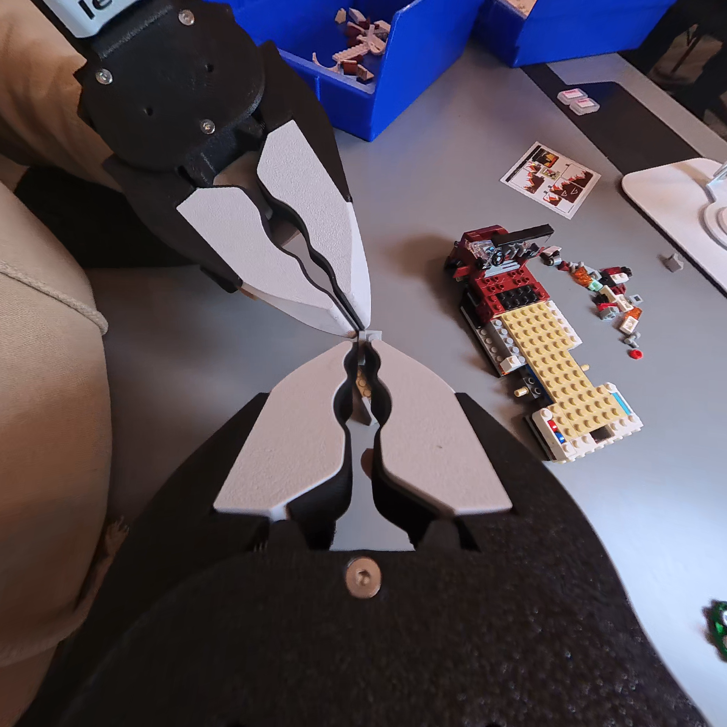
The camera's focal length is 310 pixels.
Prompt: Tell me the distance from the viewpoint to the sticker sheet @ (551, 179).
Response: Approx. 33.8 centimeters.

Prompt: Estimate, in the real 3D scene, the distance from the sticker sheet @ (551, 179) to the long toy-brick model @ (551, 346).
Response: Approx. 23.5 centimeters.

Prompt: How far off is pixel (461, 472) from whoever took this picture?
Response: Approx. 7.1 centimeters.

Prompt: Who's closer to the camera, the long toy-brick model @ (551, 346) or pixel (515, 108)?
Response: The long toy-brick model @ (551, 346).

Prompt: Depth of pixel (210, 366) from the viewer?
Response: Approx. 21.5 centimeters.

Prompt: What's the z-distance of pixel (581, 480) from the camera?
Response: Approx. 20.5 centimeters.

